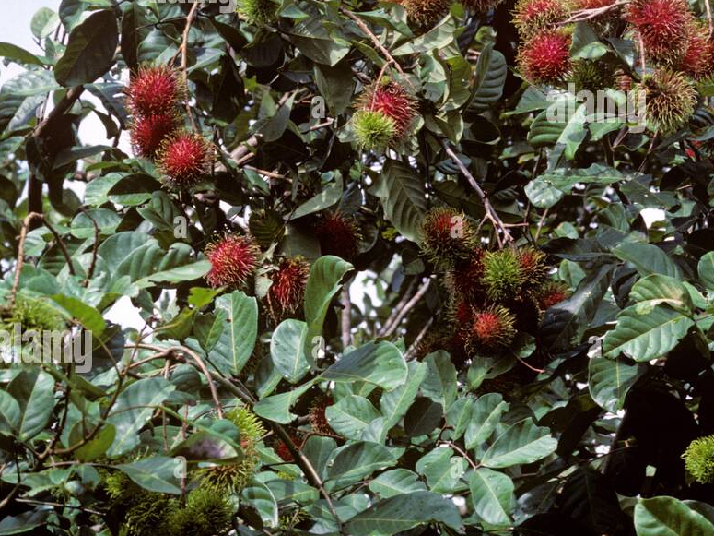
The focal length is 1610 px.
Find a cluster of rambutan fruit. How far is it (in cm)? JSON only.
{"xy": [484, 287], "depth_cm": 140.0}
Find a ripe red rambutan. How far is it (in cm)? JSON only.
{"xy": [661, 23], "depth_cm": 133.1}
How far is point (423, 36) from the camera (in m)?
1.418
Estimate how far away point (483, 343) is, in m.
1.384
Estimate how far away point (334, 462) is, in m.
1.207
